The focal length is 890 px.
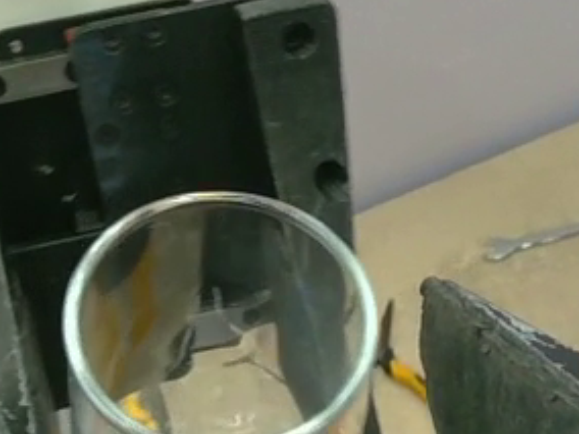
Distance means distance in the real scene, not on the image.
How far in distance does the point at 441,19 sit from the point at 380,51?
0.203 ft

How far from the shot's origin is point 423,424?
744mm

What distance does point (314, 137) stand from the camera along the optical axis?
0.202m

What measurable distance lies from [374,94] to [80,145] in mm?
655

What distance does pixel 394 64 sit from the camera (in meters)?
0.832

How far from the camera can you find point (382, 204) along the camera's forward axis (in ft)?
3.053

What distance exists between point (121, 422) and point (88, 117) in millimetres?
100

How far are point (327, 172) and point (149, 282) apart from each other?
0.066m

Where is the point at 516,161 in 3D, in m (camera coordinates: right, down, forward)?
(0.223, -0.056, 0.907)

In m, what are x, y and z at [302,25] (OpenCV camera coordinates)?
(0.003, -0.043, 0.199)

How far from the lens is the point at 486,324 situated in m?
0.121

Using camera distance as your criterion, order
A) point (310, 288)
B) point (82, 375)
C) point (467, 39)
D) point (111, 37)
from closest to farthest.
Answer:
1. point (82, 375)
2. point (310, 288)
3. point (111, 37)
4. point (467, 39)

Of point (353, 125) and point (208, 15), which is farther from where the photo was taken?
point (353, 125)

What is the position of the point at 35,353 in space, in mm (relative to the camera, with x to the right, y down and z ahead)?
(-55, 29, 188)

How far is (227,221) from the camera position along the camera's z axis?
0.150 meters

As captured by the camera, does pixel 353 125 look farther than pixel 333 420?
Yes

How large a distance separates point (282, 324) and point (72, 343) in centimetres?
4.5

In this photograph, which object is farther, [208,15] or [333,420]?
[208,15]

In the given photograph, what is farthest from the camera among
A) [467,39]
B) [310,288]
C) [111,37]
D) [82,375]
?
[467,39]

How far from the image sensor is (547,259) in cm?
81.8

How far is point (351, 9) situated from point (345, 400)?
689 mm

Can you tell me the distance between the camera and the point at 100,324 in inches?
5.73

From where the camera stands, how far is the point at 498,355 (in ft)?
0.374
